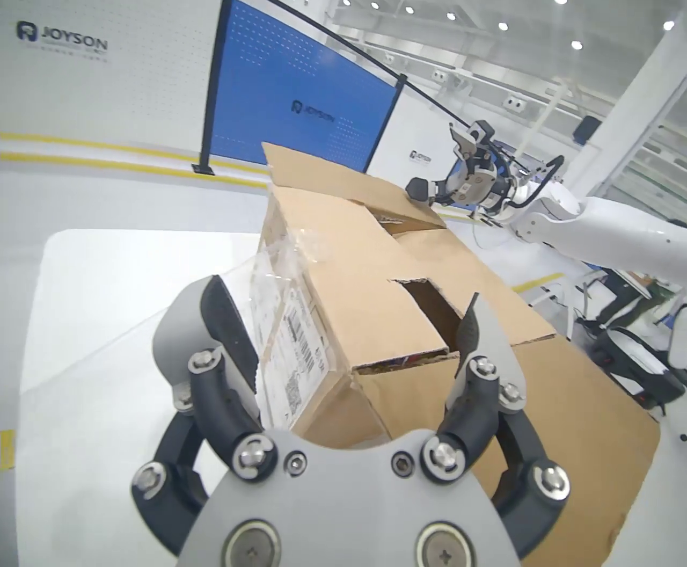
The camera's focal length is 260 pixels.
[request] I want to know how far the surface at 479,148 is from the camera. Use feet.
[reply] It's about 1.2 ft away.
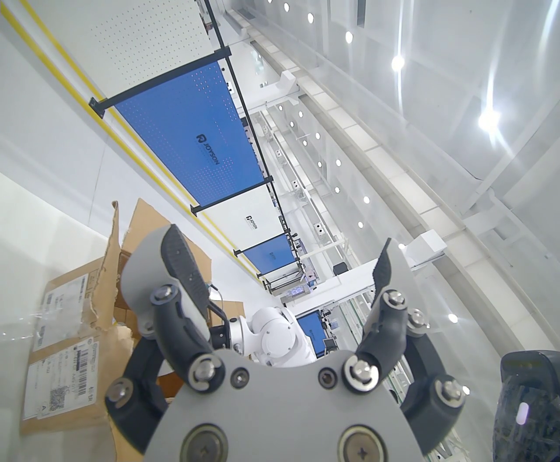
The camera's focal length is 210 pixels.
[request] I want to know how far the surface at 316,89 is from the camera. Use feet.
[reply] It's about 26.9 ft away.
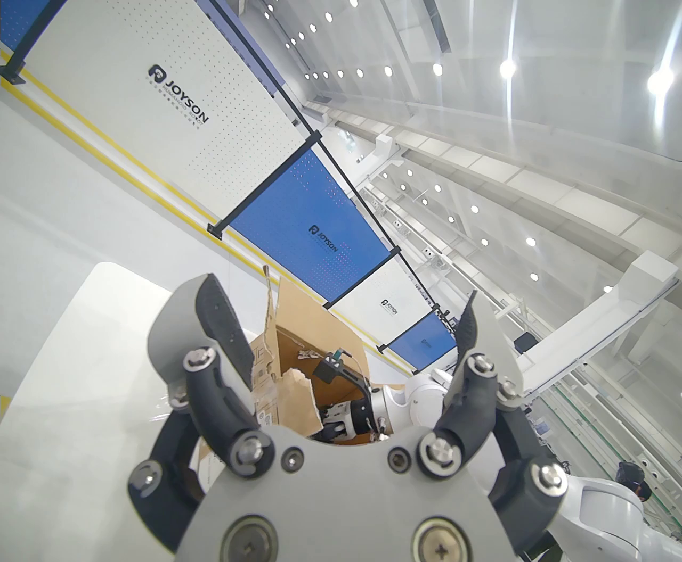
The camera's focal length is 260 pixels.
[request] I want to know how far the surface at 95,138 is from the camera. Use feet.
[reply] It's about 5.0 ft away.
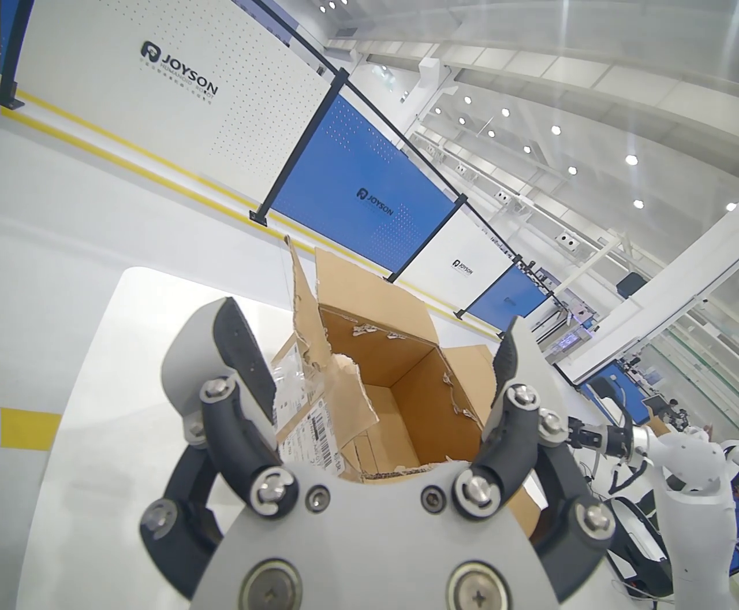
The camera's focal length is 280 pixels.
[request] I want to know how far the surface at 497,328 is from the camera. Use feet.
[reply] It's about 14.2 ft away.
